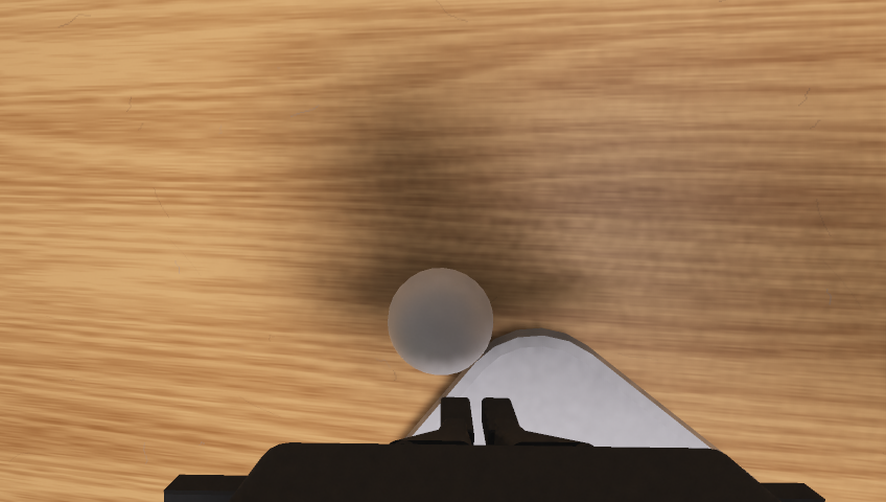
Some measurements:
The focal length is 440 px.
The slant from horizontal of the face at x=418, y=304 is 36°.
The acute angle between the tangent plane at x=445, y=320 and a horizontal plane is 23°.
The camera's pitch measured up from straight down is 12°.
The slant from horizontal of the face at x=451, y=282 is 64°.
